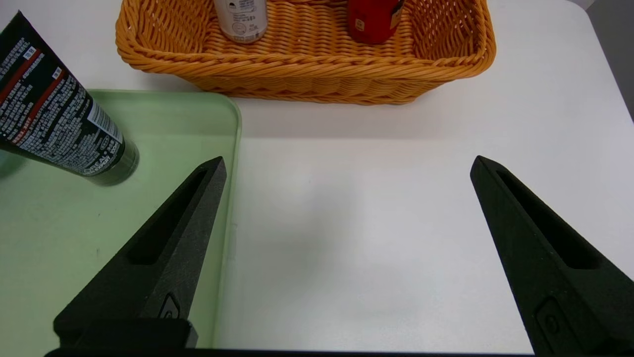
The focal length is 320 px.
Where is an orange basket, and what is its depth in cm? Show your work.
Location: (307, 65)
Opposite edges: (118, 52), (496, 52)
Span in pixels = 496 − 118 = 378 px
Actual span ≈ 29.0 cm
Depth = focal length × actual span / span in pixels = 320 × 29.0 / 378 = 24.6 cm
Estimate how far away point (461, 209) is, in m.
0.293
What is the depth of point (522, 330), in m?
0.255
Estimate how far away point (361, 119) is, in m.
0.326
